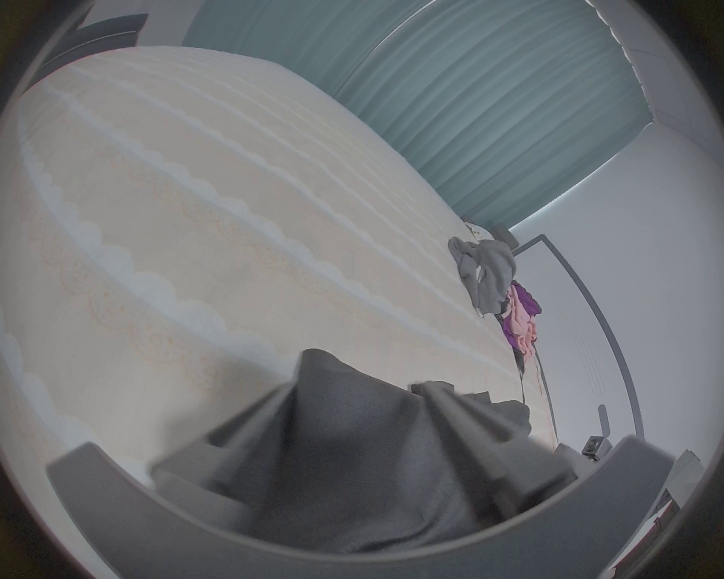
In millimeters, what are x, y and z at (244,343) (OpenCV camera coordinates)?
(-57, 27, 86)

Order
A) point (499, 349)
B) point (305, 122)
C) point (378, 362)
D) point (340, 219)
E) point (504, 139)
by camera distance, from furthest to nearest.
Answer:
point (504, 139) > point (499, 349) > point (305, 122) > point (340, 219) > point (378, 362)

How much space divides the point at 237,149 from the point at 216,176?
54 mm

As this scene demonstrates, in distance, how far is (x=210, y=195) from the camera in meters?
0.11

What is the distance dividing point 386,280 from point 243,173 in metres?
0.16

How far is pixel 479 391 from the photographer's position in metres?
0.22

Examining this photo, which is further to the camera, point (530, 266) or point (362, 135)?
point (530, 266)

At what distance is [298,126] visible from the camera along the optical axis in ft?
0.83

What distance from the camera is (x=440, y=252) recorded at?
37.9 centimetres

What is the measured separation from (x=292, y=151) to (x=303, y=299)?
0.20m

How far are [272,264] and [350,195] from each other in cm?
16.5

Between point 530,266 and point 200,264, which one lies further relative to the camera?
point 530,266

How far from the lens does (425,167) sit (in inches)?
49.44

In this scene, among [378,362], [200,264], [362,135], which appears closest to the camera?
[200,264]

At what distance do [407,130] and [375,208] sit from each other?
1.30 metres

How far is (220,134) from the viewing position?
0.440 feet

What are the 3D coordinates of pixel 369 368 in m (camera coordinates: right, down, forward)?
(0.006, 0.054, 0.129)

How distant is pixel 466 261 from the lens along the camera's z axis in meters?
0.42

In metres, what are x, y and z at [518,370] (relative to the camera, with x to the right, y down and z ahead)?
(0.448, 0.228, 0.438)

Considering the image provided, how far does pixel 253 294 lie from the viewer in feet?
0.33

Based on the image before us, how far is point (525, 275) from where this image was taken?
1.08 meters

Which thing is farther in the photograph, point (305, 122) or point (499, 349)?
point (499, 349)
